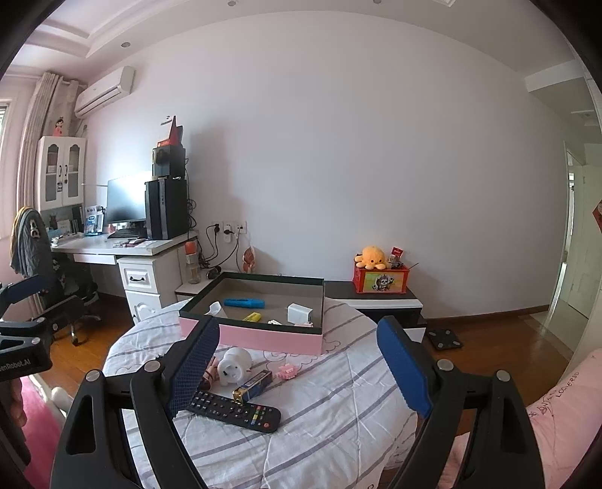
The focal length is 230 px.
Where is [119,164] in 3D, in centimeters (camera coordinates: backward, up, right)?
(-146.3, 80.6, -153.8)

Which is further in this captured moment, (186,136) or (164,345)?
(186,136)

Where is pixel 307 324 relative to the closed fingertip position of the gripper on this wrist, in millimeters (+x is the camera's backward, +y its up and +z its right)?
(-309, -94, 21)

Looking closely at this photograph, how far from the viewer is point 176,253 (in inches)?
50.19

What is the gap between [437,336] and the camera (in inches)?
57.65

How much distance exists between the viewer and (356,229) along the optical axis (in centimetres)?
148.2

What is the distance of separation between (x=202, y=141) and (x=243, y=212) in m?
0.615

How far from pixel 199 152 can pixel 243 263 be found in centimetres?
85.2

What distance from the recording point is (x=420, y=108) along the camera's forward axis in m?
1.220

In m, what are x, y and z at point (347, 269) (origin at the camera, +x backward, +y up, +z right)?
(-1.557, -0.083, 0.343)

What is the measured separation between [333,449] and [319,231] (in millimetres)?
1363

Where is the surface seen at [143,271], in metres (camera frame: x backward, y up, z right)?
(-1.066, -0.077, -0.834)

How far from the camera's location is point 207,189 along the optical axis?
4.841 feet

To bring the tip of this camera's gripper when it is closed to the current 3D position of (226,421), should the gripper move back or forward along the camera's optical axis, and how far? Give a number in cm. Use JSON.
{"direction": "forward", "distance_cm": 10.1}

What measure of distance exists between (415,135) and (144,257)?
1853 mm

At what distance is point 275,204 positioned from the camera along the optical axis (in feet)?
4.843

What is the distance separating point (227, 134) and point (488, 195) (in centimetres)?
202.7

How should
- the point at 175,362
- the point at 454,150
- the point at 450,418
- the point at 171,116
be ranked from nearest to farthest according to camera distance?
the point at 450,418, the point at 175,362, the point at 171,116, the point at 454,150

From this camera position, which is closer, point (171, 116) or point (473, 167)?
point (171, 116)

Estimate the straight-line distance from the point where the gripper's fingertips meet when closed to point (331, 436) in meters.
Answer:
0.208

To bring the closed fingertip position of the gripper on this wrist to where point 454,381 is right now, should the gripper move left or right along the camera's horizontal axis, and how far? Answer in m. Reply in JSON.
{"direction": "right", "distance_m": 0.054}

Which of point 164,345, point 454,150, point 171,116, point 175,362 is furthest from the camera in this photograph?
point 454,150

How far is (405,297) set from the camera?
130.9cm

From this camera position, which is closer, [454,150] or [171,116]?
[171,116]

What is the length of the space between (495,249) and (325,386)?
1.996 m

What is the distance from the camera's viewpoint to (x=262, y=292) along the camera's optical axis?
2.043 ft

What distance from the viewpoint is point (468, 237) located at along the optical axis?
56.10 inches
